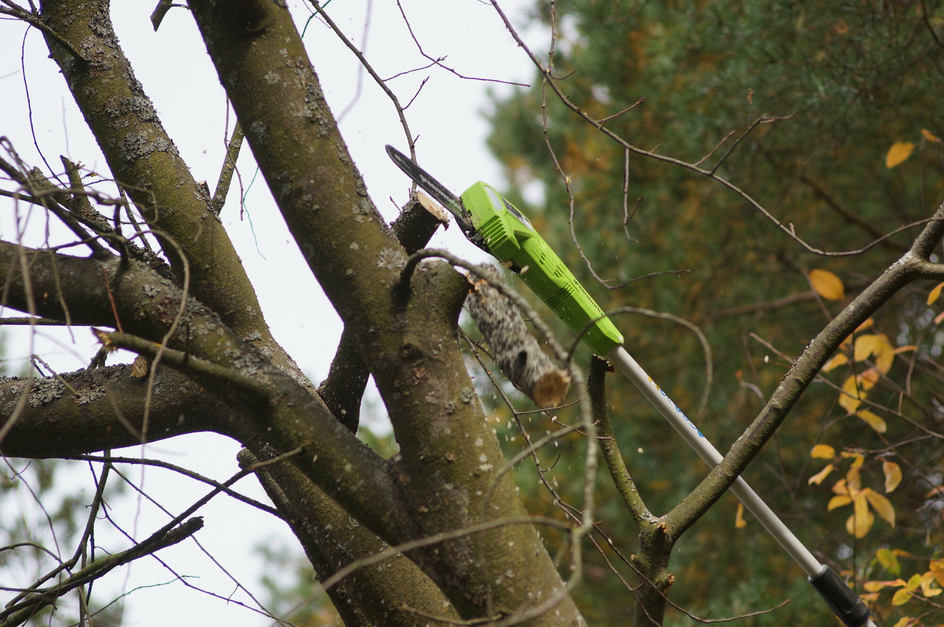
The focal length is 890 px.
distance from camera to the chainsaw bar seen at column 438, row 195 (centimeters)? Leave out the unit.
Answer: 146.6
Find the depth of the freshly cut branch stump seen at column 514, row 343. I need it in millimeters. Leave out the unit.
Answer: 1189
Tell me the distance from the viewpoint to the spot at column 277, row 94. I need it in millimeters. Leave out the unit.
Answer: 1197
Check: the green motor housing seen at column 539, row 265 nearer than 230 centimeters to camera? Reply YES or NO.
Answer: YES.
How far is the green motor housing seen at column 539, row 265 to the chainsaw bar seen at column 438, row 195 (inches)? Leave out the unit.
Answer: 8.6
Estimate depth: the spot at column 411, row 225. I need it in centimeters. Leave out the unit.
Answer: 148.7
